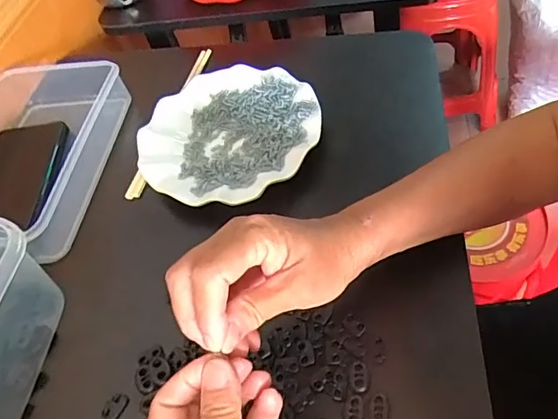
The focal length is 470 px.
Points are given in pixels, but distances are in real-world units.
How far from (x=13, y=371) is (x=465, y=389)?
33.4 centimetres

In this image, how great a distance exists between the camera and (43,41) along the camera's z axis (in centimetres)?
66.8

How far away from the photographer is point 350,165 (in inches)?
18.27

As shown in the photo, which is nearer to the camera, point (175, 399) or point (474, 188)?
point (175, 399)

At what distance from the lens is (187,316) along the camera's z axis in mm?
278

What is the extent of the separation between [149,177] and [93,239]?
0.08 m

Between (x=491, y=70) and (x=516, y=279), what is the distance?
2.450 feet

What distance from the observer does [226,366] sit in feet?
0.89

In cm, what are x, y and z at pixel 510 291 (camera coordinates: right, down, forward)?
(41.9, 14.9, 82.1)

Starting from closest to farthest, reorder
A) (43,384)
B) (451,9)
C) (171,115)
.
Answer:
(43,384) → (171,115) → (451,9)

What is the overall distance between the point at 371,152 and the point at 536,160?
162 mm

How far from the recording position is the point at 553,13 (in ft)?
3.53

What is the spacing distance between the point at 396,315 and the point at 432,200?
0.10 m

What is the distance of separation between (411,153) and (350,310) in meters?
0.18

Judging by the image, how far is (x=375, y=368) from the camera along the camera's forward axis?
1.135 feet

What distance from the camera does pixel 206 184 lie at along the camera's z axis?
46.2cm

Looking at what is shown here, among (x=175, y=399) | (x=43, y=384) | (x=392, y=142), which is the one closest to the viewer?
(x=175, y=399)

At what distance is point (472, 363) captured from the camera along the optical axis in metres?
0.34

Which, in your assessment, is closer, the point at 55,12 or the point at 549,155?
the point at 549,155

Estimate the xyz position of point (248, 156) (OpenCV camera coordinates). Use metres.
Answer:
(-0.028, -0.054, 0.483)

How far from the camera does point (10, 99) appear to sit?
0.59 metres

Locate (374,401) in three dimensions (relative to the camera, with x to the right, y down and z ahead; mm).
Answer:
(68, 131, 333)

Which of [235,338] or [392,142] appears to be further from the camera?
[392,142]
